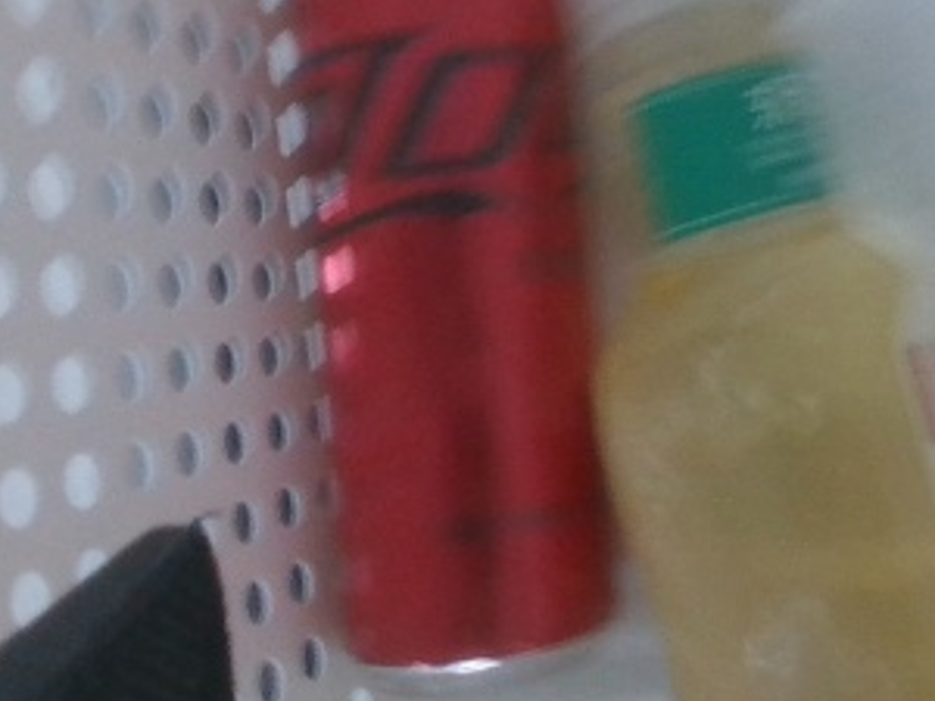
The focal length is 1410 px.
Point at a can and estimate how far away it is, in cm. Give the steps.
Location: (428, 85)
Opposite edges: (319, 305), (583, 278)
Apparent size = √((583 - 319)² + (305 - 278)²) = 265 px
Real size ≈ 5.2 cm
Depth = focal length · real size / apparent size = 1410 · 5.2 / 265 = 27.7 cm
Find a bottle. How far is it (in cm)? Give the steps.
Location: (758, 437)
Opposite edges: (598, 420), (902, 351)
Apparent size = √((902 - 598)² + (420 - 351)²) = 312 px
Real size ≈ 5.3 cm
Depth = focal length · real size / apparent size = 1410 · 5.3 / 312 = 24.0 cm
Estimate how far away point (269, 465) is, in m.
0.280
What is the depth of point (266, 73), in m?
0.291
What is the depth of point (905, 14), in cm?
28.4
